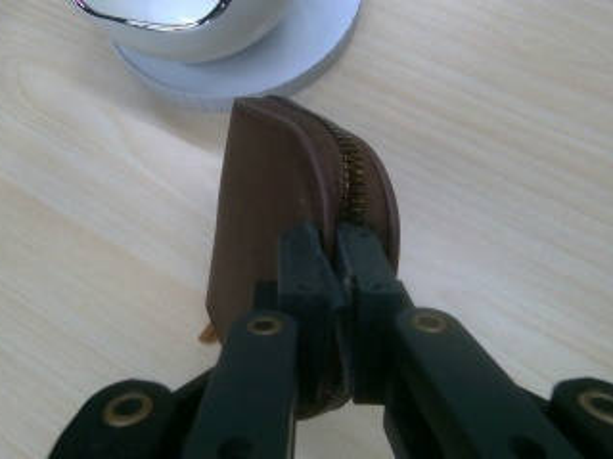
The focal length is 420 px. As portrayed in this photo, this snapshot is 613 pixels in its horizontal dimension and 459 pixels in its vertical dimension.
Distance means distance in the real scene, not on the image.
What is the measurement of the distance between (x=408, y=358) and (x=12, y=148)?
27.8cm

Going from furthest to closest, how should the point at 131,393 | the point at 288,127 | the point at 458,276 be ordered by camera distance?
1. the point at 458,276
2. the point at 288,127
3. the point at 131,393

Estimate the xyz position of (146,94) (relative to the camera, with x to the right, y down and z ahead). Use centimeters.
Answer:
(-9.9, -8.4, 25.2)

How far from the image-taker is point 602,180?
23.2 centimetres

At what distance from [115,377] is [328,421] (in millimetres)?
113

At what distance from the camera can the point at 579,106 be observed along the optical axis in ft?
0.795

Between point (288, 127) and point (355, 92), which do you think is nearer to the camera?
point (288, 127)

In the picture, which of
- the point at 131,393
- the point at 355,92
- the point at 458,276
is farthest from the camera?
the point at 355,92

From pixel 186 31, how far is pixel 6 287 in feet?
0.575

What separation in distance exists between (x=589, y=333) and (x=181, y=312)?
0.681ft

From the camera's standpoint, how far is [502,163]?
0.236 meters

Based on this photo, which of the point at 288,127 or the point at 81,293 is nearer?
the point at 288,127

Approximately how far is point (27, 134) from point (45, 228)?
6.4 cm

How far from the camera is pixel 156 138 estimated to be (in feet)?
0.806

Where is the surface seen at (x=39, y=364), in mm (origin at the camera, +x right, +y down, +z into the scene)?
(-145, 73, 217)

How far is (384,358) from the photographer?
0.262 ft

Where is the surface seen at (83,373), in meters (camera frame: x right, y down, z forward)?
(-0.119, 0.077, 0.215)

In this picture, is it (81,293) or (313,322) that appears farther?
(81,293)

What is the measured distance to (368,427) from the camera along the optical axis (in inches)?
8.03

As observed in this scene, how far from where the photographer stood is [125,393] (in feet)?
0.199

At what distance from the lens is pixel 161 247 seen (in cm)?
23.0

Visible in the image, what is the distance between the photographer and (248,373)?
0.201 feet

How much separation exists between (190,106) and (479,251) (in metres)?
0.185
